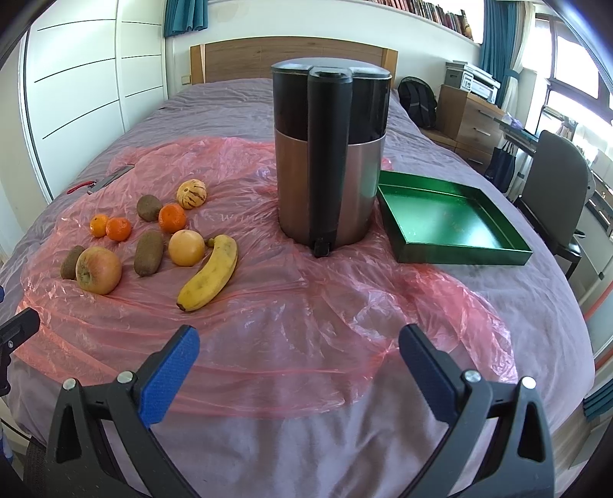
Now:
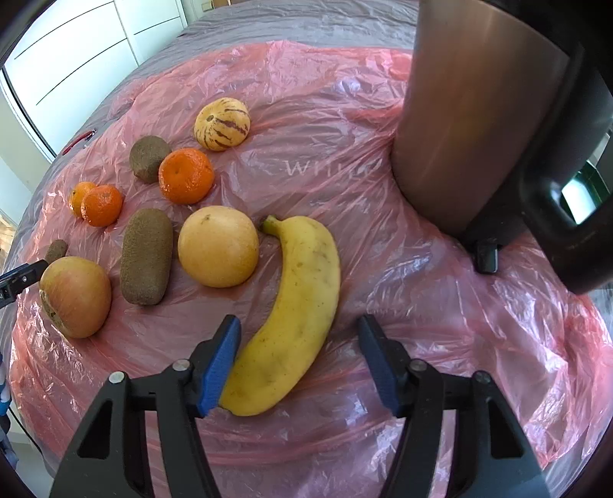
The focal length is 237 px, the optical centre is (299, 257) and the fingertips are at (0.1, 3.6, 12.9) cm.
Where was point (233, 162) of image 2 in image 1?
[196, 214]
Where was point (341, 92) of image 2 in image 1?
[257, 176]
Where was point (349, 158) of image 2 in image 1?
[253, 212]
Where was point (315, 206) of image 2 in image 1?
[232, 233]
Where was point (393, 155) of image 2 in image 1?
[278, 210]
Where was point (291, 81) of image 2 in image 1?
[231, 169]
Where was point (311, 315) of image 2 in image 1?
[220, 264]
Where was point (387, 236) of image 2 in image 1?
[264, 243]
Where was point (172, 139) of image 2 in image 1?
[162, 198]
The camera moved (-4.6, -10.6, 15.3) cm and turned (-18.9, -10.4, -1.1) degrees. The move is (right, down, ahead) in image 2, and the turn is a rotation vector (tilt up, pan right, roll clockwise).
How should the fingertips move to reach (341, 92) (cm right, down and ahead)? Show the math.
In image 1: (257, 176)
Lens distortion: too large to triangulate
Depth ≈ 19.6 cm
Right of the camera ≈ 4.4 cm
Down from the camera ≈ -17.0 cm
Offset = (right, down, depth) - fingertips = (4.4, -17.0, 19.6) - (0.1, 3.6, 12.9) = (4.3, -20.6, 6.7) cm
Would closing now pinch that exact spot? no
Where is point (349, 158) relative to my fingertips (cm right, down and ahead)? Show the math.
In image 1: (253, 212)
Lens distortion: too large to triangulate
Depth ≈ 17.0 cm
Right of the camera ≈ 3.9 cm
Down from the camera ≈ -7.8 cm
Offset = (right, down, depth) - fingertips = (3.9, -7.8, 17.0) - (0.1, 3.6, 12.9) = (3.8, -11.4, 4.1) cm
Would closing now pinch that exact spot? no
